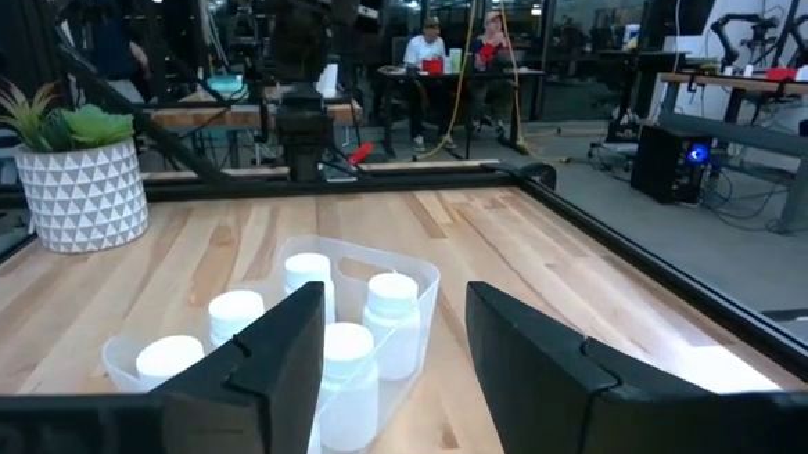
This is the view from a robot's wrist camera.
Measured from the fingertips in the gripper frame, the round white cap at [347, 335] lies 0.020 metres to the left, 0.097 metres down and 0.134 metres forward.
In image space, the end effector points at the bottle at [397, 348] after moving down.
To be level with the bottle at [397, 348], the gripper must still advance 0.143 metres.
